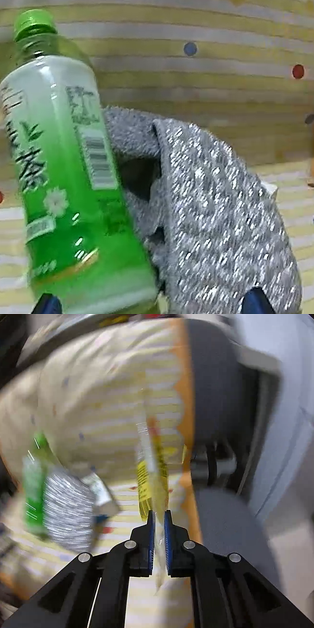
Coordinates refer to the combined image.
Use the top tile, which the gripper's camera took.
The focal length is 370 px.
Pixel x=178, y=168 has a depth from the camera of 21.4 cm.
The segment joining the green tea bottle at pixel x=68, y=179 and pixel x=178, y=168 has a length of 6.6 cm.
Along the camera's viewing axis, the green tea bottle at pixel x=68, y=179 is 18.1 cm out.
